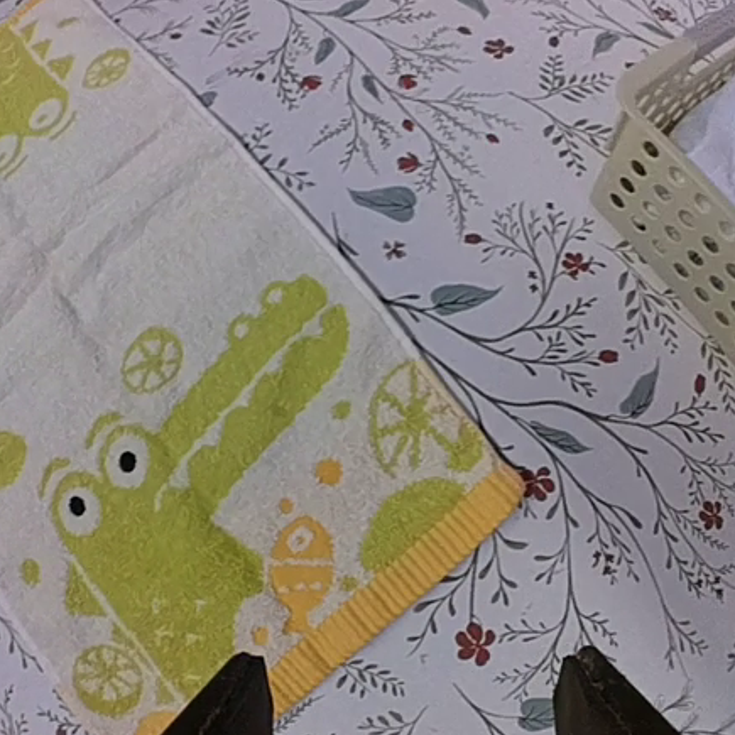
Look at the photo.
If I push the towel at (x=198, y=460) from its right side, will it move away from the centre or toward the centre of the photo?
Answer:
away from the centre
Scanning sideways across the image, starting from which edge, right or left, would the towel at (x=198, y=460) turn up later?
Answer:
right
